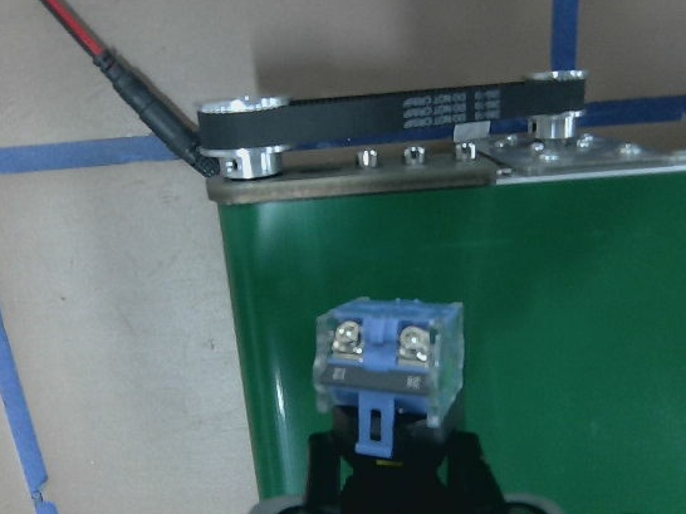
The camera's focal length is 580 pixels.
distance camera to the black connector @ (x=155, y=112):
0.214 meters.
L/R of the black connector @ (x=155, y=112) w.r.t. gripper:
Left.
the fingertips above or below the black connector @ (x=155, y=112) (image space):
Below.
